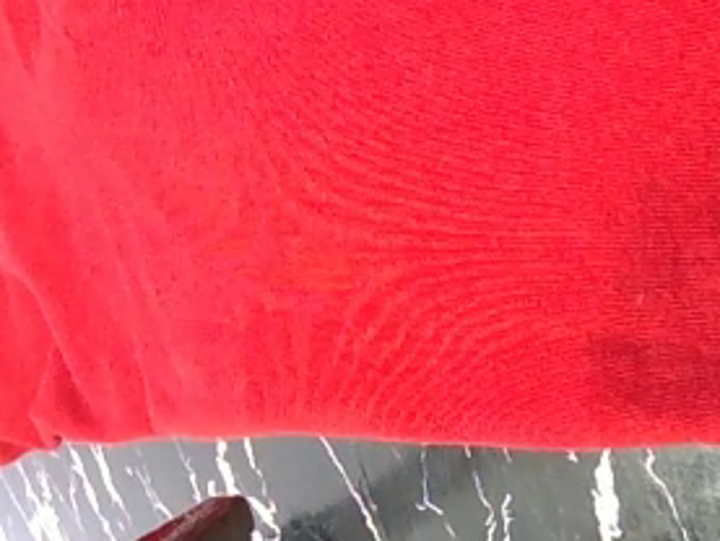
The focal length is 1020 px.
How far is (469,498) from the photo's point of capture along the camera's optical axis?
8.83 inches

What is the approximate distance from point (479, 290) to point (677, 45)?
0.209 ft

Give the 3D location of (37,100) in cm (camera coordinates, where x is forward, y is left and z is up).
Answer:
(33.1, 9.4, 5.0)

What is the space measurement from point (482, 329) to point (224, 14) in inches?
3.65

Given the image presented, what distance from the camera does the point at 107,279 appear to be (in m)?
0.34

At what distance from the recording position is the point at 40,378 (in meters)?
0.41

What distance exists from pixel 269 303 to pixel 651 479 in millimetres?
113

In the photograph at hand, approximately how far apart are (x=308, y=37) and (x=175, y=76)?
5.7cm

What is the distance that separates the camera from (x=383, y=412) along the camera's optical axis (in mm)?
226

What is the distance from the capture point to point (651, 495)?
0.18m

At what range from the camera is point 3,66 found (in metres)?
0.35

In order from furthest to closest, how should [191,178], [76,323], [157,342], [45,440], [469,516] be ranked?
[45,440] → [76,323] → [157,342] → [191,178] → [469,516]

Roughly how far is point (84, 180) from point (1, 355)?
0.454 feet

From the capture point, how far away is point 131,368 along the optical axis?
347 millimetres

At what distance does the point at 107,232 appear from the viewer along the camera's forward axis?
324mm

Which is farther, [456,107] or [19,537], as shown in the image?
[19,537]

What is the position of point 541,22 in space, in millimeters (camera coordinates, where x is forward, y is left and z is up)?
(162, -29, 39)

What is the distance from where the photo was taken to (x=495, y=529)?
0.22m

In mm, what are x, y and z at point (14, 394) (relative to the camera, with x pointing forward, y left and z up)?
(427, 135, -50)

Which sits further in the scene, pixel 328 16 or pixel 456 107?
pixel 328 16

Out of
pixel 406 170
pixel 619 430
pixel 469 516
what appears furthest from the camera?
pixel 469 516

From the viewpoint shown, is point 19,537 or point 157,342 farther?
point 19,537

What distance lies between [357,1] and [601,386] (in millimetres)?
85
